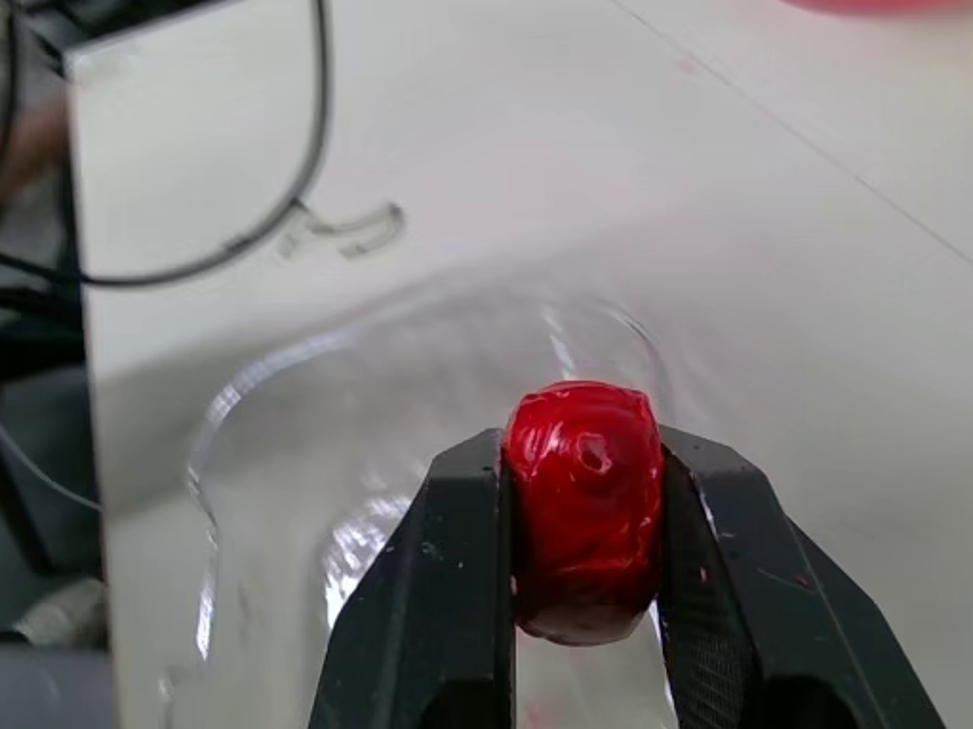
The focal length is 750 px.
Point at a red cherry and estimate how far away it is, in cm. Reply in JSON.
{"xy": [581, 438], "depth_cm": 7.9}
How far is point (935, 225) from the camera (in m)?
0.335
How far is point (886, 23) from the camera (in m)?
0.445
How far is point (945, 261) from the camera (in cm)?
32.1
